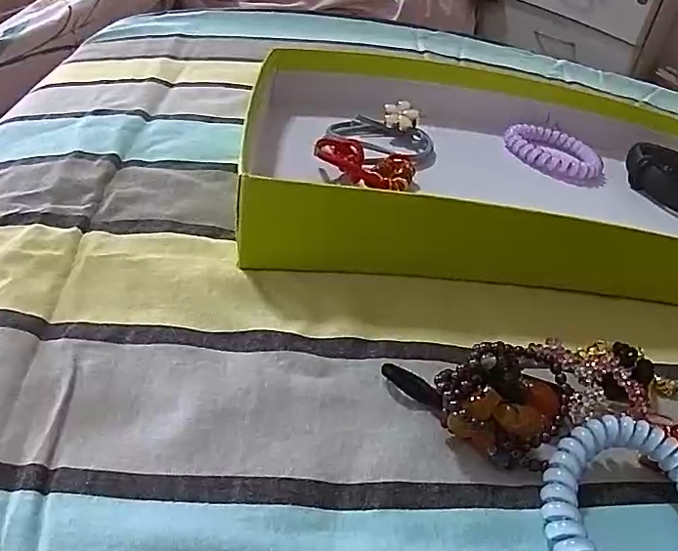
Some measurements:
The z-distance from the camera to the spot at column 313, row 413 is 6.2 inches.
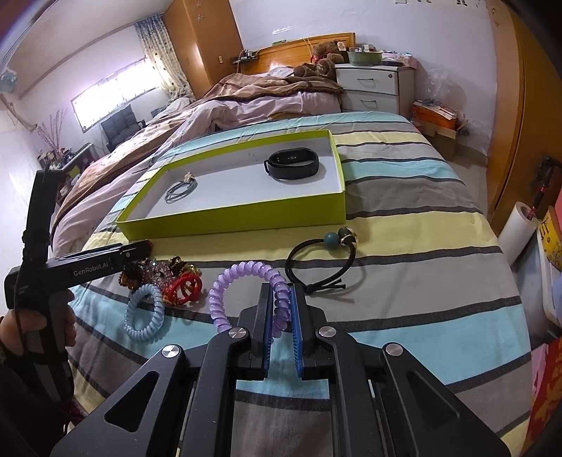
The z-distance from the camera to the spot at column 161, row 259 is 8.1 inches.
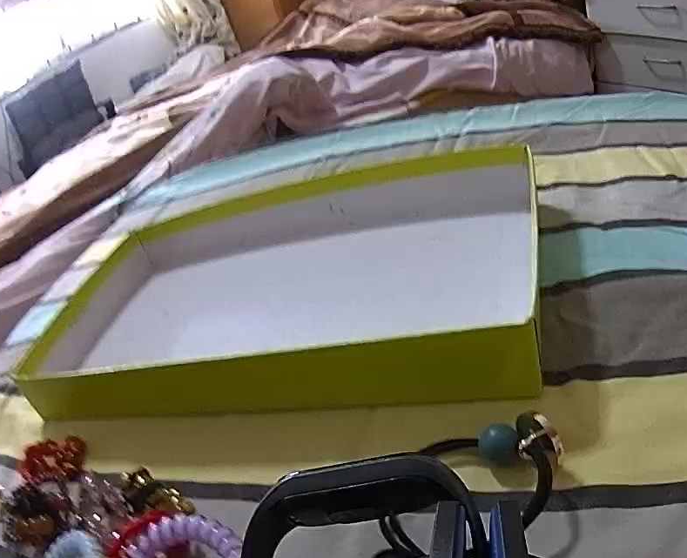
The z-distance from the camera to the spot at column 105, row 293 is 13.6 inches.
